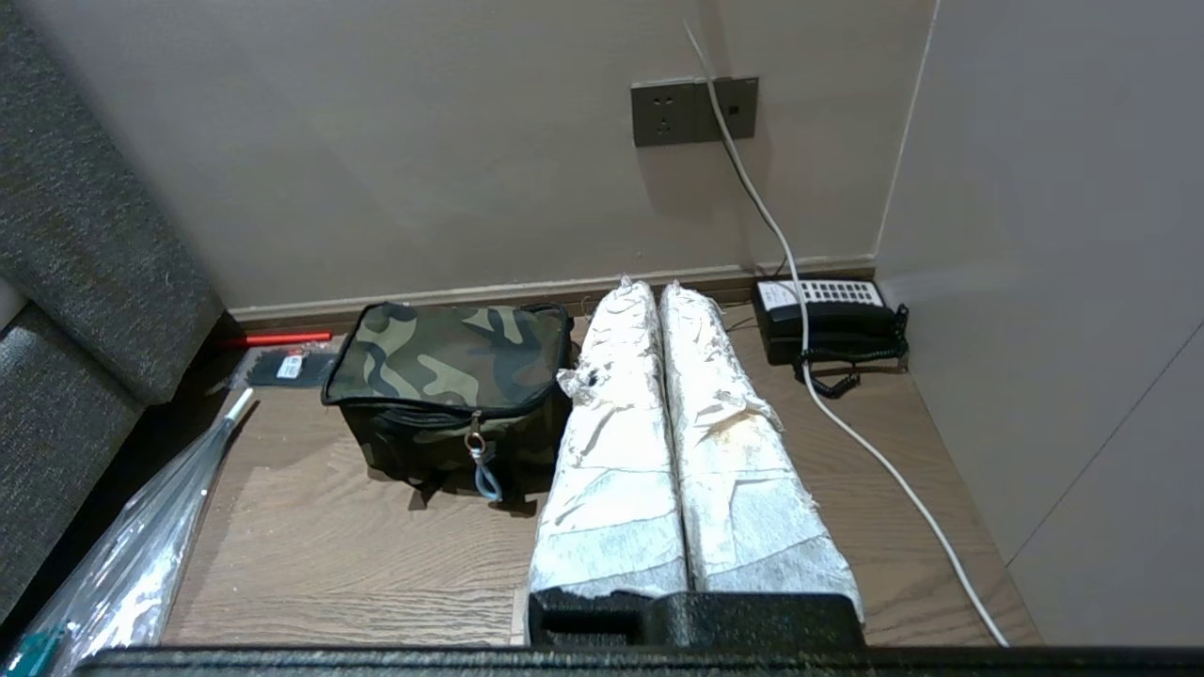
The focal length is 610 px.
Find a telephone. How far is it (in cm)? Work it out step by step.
Pixel: (854, 337)
Opposite edges: (762, 340), (904, 337)
Apparent span = sqrt((904 - 762)^2 + (340 - 337)^2) = 142 px
Actual span: about 21.6 cm
Distance = focal length * actual span / apparent span = 610 * 21.6 / 142 = 92.8 cm
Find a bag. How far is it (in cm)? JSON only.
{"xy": [440, 386], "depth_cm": 78.9}
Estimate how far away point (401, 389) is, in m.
0.789
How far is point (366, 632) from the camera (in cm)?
74.3
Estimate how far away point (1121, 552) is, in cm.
54.8
